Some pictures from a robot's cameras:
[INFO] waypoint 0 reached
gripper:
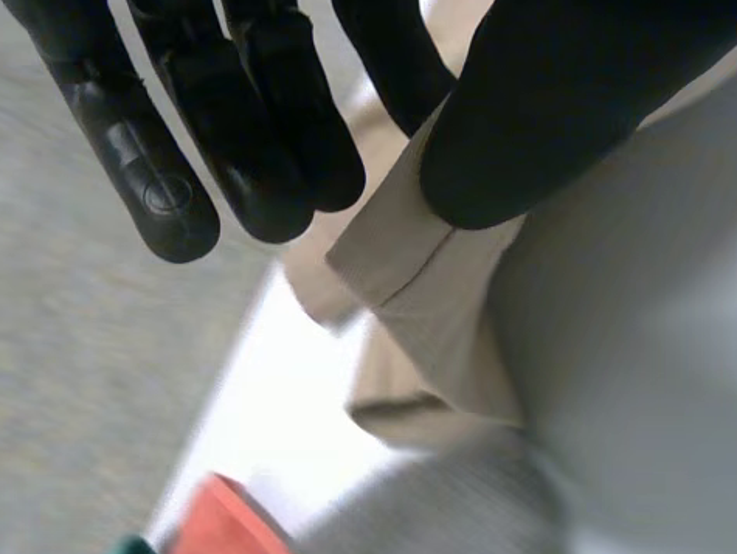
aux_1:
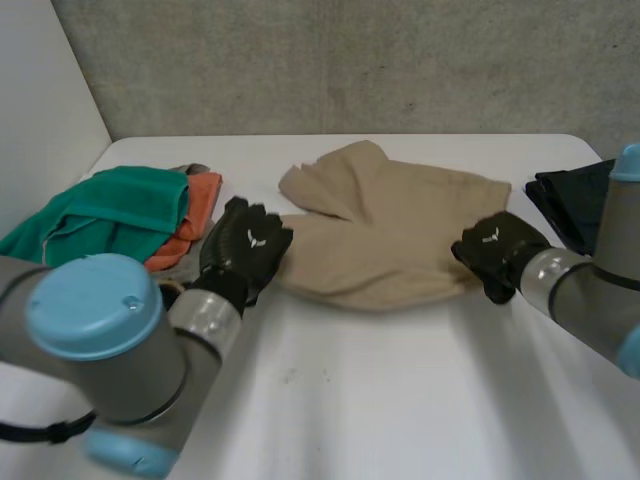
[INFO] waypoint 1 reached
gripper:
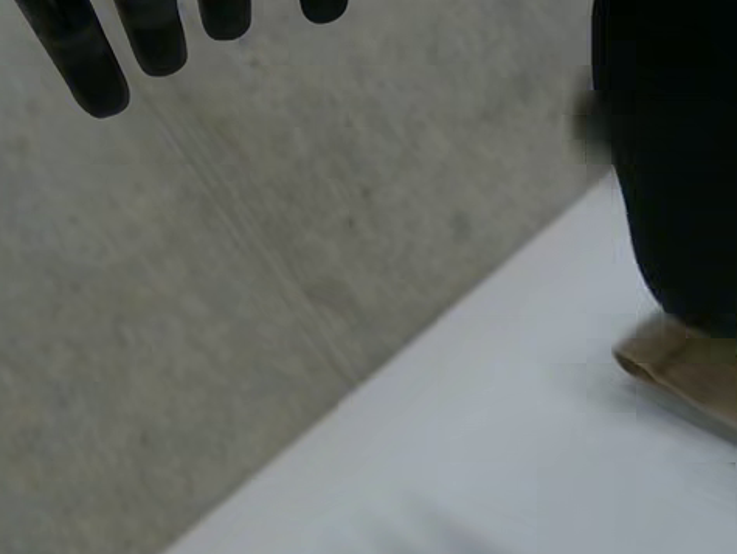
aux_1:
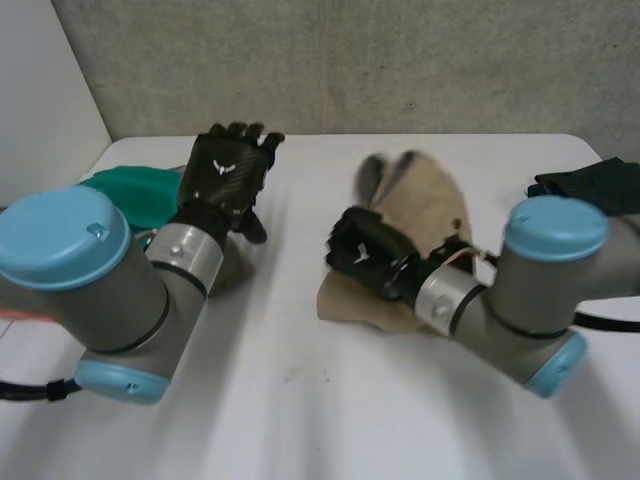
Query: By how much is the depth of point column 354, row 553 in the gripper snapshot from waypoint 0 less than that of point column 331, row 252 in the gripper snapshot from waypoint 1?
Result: 39.5 cm.
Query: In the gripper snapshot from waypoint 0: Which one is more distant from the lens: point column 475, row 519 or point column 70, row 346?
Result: Point column 70, row 346.
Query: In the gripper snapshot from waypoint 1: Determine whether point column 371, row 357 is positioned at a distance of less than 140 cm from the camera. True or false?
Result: True.
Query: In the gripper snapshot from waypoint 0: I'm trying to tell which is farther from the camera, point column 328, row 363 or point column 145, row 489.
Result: Point column 145, row 489.
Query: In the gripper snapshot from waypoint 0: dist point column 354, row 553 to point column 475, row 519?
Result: Around 8.5 cm.
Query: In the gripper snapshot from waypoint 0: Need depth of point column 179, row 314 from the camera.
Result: Around 66.6 cm.
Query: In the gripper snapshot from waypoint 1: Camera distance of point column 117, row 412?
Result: Around 59.0 cm.
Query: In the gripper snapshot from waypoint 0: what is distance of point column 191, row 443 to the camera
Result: Around 66.5 cm.
